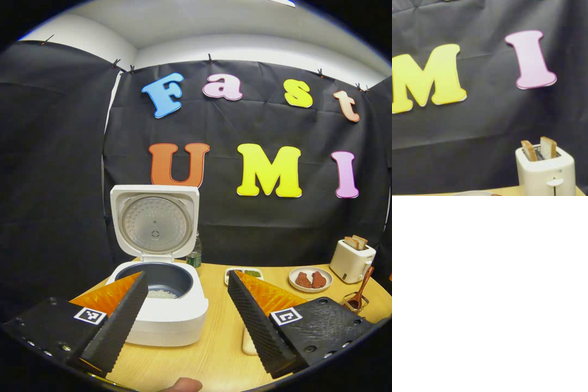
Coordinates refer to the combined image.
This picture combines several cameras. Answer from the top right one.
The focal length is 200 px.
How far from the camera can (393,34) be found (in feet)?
2.929

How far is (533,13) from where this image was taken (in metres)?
0.876

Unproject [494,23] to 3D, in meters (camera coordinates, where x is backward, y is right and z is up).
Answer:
(-0.881, 0.022, 0.404)

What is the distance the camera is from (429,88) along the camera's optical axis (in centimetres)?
84.2

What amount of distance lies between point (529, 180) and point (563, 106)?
0.487m

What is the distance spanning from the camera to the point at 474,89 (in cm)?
82.7

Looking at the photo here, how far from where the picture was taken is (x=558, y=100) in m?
0.799

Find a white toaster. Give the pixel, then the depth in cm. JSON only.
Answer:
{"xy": [547, 182], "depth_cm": 38.2}

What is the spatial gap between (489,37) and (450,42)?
0.585ft

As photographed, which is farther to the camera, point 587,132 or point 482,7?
point 482,7

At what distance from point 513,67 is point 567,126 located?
36.1cm

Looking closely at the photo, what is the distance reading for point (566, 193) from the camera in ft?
1.241

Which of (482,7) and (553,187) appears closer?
(553,187)

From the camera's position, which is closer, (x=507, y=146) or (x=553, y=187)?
(x=553, y=187)

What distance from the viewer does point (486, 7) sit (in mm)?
898

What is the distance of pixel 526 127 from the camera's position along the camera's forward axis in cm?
78.9

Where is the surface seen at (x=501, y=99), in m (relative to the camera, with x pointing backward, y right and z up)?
(-0.811, 0.046, -0.006)

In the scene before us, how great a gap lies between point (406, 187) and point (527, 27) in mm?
998
